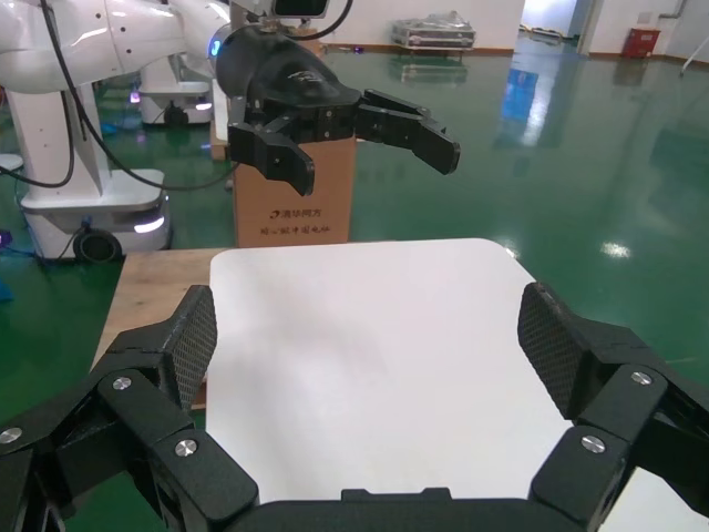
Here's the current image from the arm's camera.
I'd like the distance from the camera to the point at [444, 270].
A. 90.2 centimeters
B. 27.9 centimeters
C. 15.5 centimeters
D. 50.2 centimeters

A

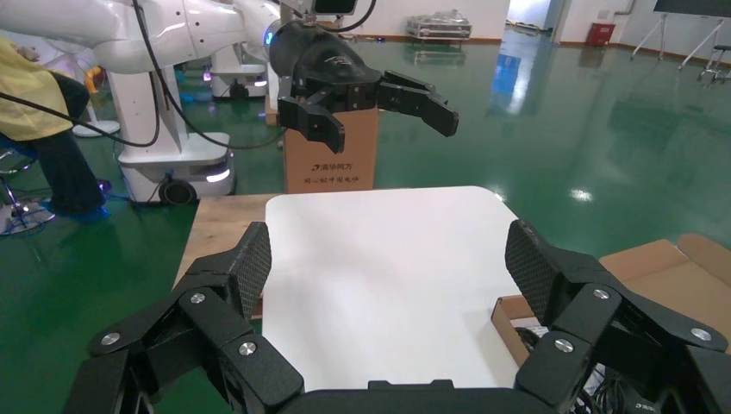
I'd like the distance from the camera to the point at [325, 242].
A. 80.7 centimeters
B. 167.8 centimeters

A

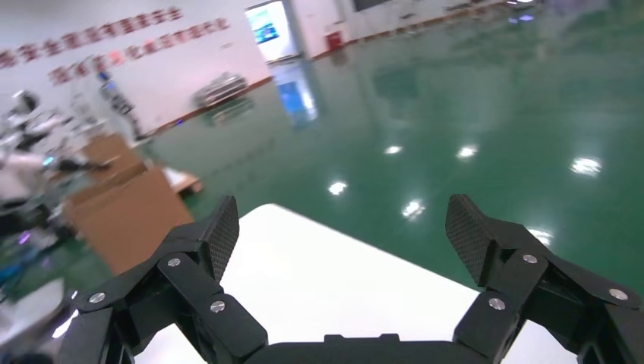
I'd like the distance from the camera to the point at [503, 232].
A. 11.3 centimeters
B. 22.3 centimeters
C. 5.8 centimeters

A

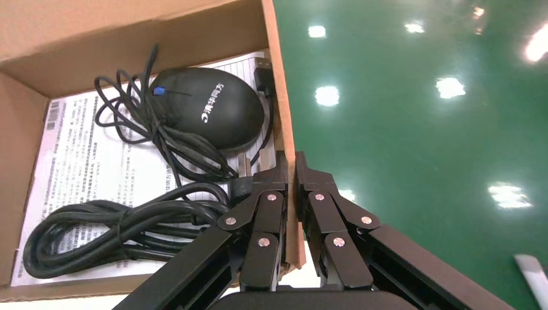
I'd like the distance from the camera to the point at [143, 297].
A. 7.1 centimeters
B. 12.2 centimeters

A

